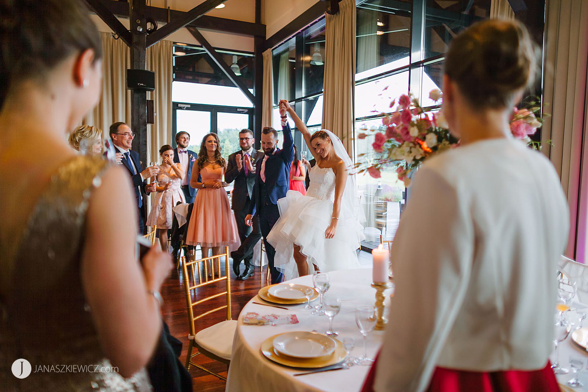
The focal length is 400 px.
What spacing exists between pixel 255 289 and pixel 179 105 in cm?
522

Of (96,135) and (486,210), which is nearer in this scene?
(486,210)

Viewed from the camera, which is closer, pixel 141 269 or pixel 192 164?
pixel 141 269

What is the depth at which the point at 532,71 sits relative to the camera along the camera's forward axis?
740mm

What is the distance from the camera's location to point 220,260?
17.8 feet

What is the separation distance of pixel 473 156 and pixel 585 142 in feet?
8.88

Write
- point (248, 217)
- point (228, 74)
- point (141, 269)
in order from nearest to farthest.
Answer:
point (141, 269) → point (248, 217) → point (228, 74)

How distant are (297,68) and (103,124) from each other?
3786 millimetres

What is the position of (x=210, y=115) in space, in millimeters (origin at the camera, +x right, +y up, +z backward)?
(-1778, 1708, -8445)

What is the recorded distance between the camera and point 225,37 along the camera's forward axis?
8406 mm

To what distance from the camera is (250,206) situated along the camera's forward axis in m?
4.42

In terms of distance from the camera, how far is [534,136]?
311 centimetres

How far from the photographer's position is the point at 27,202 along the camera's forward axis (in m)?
0.59

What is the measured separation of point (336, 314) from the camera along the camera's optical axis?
154 centimetres

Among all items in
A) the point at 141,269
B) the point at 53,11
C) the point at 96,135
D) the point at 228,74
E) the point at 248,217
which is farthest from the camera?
the point at 228,74

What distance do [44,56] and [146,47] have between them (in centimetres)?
637

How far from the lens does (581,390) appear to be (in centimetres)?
109

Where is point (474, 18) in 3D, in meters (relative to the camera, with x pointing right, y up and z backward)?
(1.84, 1.81, -4.06)

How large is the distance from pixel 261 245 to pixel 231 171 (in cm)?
97

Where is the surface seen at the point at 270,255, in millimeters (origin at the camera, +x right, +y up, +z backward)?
(-243, -612, -4086)

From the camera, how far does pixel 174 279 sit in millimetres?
4723

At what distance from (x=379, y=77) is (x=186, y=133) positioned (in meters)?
3.03

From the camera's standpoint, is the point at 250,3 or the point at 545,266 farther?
the point at 250,3
